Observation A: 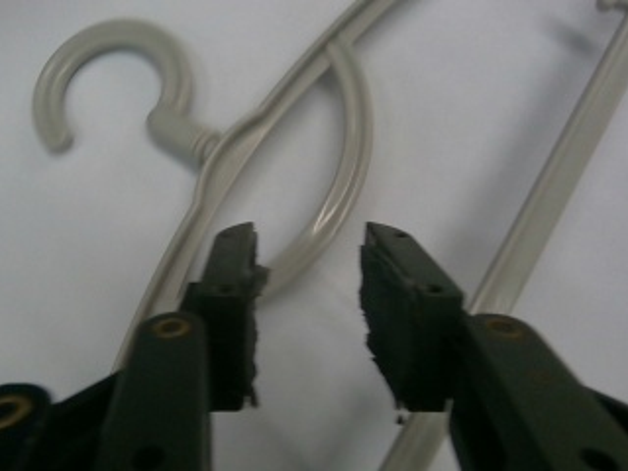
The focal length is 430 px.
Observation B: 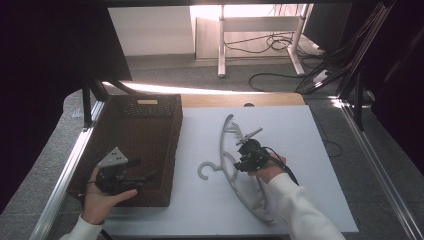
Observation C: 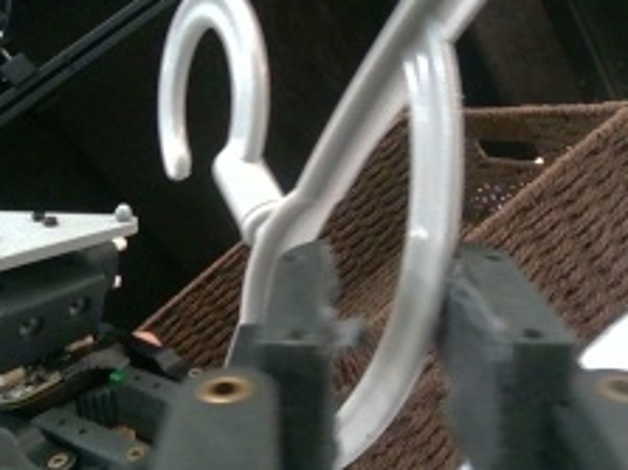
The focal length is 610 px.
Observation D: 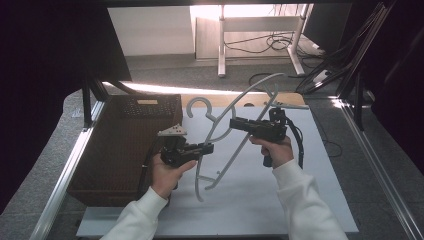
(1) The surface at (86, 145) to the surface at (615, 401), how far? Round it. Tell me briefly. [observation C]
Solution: The distance is about 114 centimetres.
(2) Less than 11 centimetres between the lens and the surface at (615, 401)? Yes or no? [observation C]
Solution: yes
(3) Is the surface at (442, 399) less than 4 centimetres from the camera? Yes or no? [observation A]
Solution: no
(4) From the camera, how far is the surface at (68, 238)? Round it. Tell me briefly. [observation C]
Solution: Roughly 20 centimetres from the viewpoint.
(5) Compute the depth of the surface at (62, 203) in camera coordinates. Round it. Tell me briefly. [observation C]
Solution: It's about 111 centimetres away.
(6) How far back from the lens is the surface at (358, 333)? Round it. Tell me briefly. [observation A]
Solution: Looks like 15 centimetres.
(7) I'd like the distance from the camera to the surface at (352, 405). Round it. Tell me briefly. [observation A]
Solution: I'd estimate 14 centimetres.
